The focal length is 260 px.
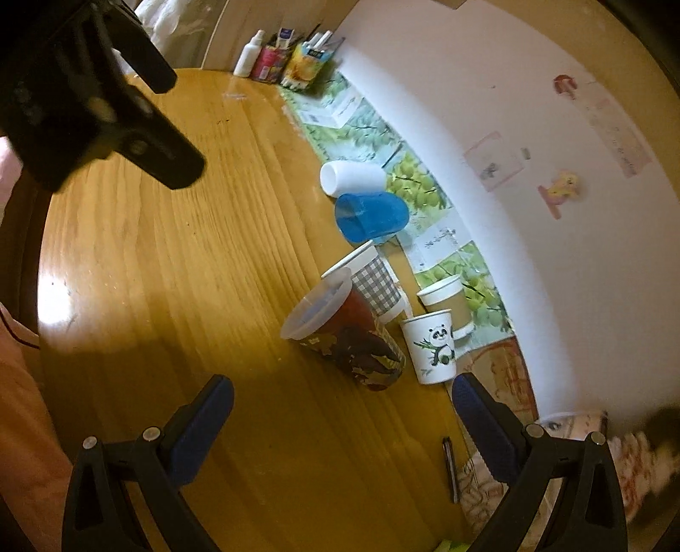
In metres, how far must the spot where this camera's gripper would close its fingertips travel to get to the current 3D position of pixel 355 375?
0.127

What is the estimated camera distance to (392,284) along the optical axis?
0.951 ft

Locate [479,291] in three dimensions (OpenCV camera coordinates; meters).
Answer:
(0.206, -0.013, 0.364)

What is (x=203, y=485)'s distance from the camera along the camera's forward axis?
0.546 feet

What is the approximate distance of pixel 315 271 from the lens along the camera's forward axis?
319 millimetres

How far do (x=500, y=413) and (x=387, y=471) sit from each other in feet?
0.814

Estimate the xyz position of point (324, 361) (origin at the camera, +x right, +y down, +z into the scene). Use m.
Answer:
(-0.022, 0.067, 0.279)

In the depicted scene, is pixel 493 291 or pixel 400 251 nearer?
pixel 493 291

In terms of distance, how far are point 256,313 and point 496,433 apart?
0.788 ft

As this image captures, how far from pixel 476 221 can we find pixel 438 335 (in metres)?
0.184

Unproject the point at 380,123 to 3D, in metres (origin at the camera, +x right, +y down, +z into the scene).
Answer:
(0.068, -0.333, 0.411)

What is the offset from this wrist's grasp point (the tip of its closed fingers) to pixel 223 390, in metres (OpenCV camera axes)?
(-0.052, 0.002, -0.031)

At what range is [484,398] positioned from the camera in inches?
3.34

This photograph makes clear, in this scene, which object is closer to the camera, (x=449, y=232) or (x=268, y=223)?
(x=268, y=223)

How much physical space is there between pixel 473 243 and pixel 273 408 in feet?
1.128

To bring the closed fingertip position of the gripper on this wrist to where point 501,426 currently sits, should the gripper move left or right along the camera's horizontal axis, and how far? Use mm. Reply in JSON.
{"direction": "right", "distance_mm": 51}

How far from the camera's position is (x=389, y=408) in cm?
29.6

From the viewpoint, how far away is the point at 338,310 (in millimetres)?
215

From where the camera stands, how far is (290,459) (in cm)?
21.8

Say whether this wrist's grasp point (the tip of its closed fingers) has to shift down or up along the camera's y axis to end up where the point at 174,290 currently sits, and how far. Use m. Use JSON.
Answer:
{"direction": "up", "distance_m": 0.046}

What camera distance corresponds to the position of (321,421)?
0.251 meters

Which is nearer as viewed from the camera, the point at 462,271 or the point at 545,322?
the point at 545,322

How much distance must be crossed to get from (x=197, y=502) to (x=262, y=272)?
252 mm

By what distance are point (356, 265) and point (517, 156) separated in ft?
0.901

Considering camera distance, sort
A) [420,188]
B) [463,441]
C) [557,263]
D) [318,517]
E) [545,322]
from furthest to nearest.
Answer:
[420,188], [463,441], [545,322], [557,263], [318,517]

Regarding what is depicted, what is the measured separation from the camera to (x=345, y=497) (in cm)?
22.5

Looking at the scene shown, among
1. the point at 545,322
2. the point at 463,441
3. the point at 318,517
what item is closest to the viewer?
the point at 318,517
